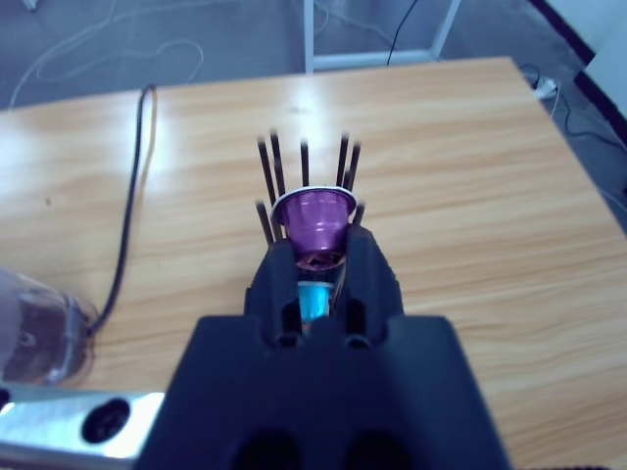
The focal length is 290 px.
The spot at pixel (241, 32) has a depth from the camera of 70.9 inches.
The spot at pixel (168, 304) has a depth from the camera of 12.0 inches.
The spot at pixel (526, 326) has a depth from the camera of 11.9 inches.
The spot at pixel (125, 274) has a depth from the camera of 12.5 inches.
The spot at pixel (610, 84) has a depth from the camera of 53.8 inches.
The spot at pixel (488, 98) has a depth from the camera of 17.3 inches.
